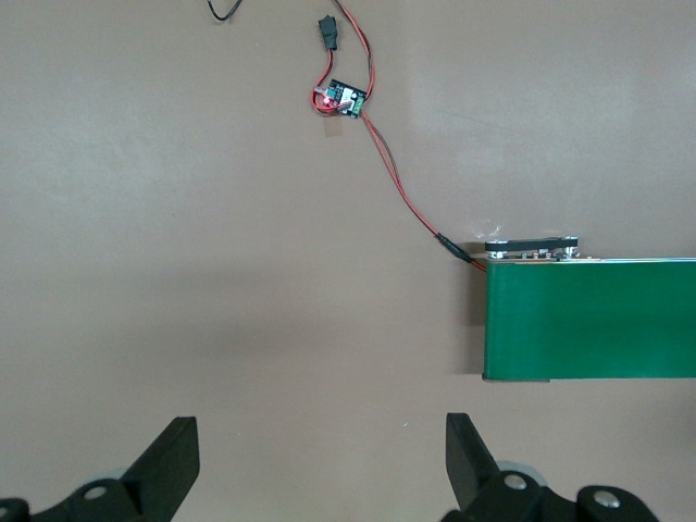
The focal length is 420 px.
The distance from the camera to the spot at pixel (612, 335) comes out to 20.2 inches.
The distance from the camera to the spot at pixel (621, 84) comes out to 20.8 inches.
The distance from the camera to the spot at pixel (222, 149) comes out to 22.3 inches.
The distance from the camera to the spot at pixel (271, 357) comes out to 24.1 inches.
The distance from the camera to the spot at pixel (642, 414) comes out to 23.7 inches.
